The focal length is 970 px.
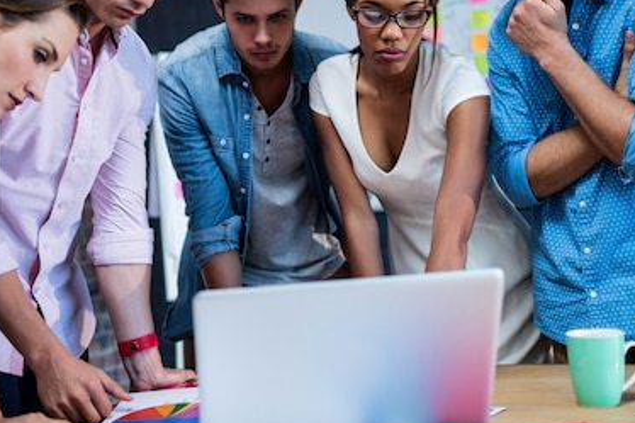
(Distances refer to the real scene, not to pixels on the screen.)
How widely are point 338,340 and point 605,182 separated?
0.89 metres

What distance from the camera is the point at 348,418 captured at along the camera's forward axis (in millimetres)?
1153

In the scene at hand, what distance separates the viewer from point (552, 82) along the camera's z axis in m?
1.87

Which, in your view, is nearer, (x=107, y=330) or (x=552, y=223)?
(x=552, y=223)

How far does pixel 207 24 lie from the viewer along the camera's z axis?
471cm

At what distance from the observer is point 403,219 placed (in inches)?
82.0

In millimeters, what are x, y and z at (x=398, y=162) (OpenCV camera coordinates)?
(167, -102, 2015)

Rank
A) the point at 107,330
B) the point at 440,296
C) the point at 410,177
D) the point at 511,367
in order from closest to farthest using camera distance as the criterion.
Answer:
the point at 440,296, the point at 511,367, the point at 410,177, the point at 107,330

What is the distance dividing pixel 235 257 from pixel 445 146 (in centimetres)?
56

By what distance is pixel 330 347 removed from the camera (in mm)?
1105

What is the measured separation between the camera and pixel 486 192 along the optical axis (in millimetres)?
2060

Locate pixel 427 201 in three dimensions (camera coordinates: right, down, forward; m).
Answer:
(0.23, -0.02, 2.03)

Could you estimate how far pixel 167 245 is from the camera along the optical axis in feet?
14.8

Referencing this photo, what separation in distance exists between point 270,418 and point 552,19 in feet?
3.30

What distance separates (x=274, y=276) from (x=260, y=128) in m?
0.35

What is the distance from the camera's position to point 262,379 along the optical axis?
1111mm

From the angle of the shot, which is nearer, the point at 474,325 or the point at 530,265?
the point at 474,325

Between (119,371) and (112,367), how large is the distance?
0.08 metres

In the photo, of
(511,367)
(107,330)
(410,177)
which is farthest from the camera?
(107,330)

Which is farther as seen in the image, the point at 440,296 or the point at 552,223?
the point at 552,223

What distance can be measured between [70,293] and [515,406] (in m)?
0.93

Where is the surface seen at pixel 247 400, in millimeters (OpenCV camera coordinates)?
(-81, 215, 1122)

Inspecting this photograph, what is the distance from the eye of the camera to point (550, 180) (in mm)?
1808
